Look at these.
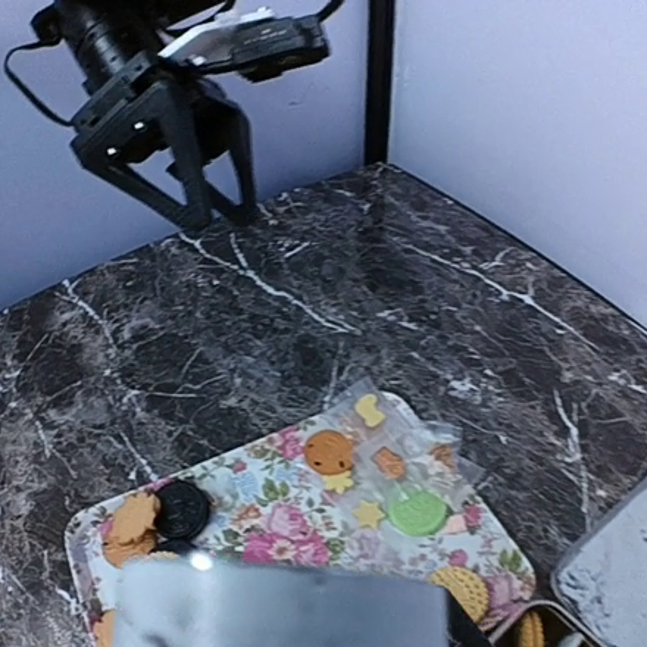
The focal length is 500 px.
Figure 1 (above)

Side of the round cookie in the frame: right.
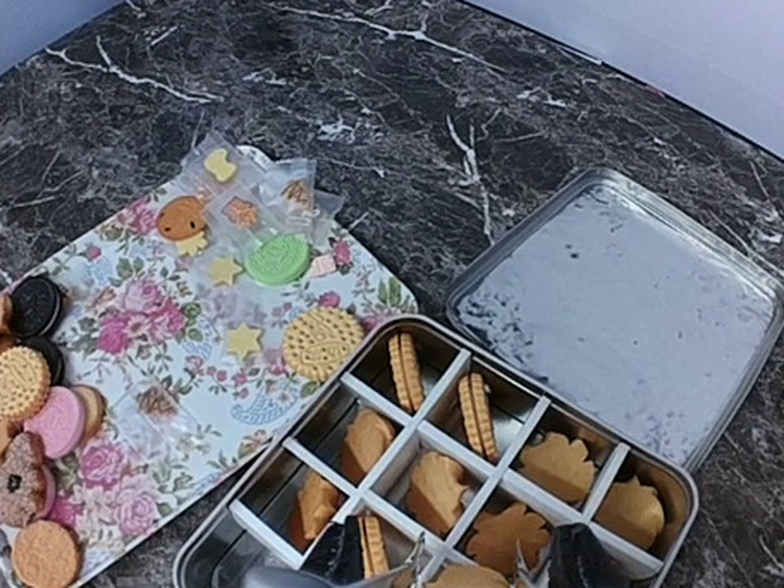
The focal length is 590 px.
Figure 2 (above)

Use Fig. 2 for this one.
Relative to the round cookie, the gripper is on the right.
